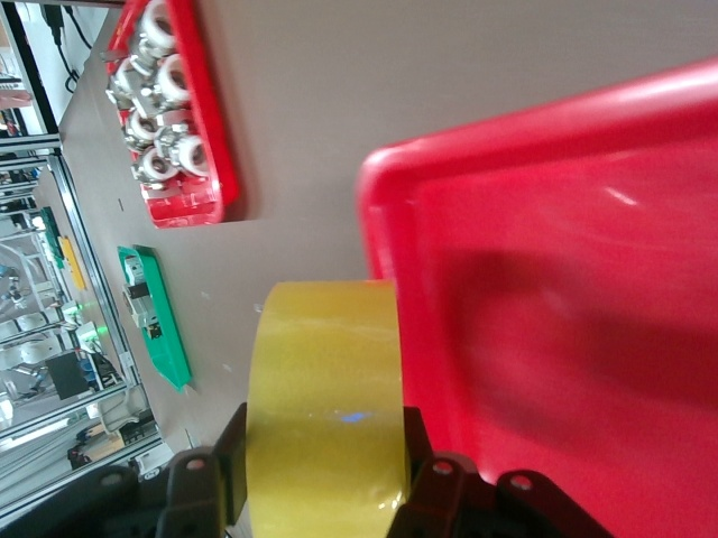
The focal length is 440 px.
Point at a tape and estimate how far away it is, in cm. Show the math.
Location: (325, 415)
Endpoints: (248, 410), (402, 410)
Span in the image = 402 - 248 = 154 px
True span ≈ 4.6 cm
Distance from the camera = focal length × true span / span in the image = 440 × 4.6 / 154 = 13.1 cm
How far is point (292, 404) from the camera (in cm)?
12.9
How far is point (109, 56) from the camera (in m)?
0.55
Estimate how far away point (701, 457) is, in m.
0.19
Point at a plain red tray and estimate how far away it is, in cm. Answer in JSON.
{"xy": [544, 238], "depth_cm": 21.5}
